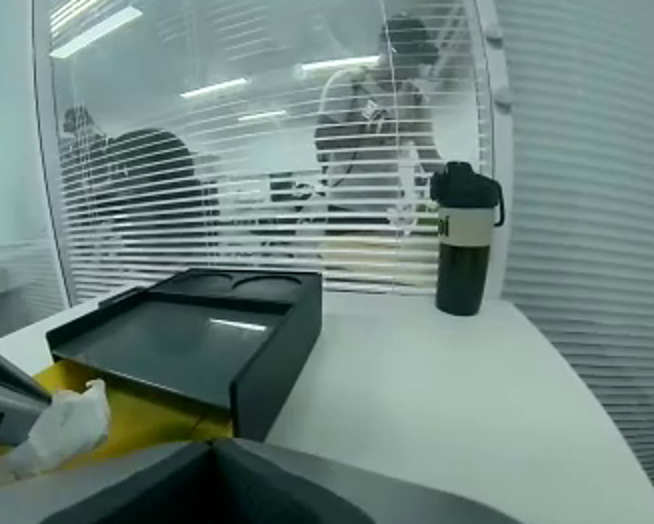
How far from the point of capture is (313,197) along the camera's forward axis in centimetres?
54.7

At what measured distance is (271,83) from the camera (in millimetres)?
507

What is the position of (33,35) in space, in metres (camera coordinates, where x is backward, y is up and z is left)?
(-0.488, 0.709, 0.763)

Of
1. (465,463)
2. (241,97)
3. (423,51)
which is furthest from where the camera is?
(241,97)

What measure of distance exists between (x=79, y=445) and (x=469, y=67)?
656mm

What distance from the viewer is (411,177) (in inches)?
20.47

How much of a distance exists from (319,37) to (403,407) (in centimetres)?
56.2

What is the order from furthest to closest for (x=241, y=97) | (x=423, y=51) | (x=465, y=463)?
(x=241, y=97)
(x=423, y=51)
(x=465, y=463)

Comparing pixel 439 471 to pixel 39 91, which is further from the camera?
pixel 39 91

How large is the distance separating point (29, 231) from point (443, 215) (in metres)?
1.110

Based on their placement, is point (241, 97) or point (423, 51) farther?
point (241, 97)

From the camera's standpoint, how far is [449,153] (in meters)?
0.503

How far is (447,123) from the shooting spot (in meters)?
0.493

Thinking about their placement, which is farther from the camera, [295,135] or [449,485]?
[295,135]

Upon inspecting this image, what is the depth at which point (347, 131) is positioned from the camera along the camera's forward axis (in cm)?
51.6

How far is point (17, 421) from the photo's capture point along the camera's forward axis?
0.271 ft

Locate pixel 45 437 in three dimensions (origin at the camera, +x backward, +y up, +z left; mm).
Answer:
(-88, -86, 129)

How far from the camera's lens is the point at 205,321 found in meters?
0.274

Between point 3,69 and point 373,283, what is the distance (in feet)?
4.229

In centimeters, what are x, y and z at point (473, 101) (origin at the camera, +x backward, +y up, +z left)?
(-47.8, 25.6, -24.8)

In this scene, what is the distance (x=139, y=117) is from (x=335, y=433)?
0.695 m

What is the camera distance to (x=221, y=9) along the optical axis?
1.561 ft

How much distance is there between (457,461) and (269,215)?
478 millimetres
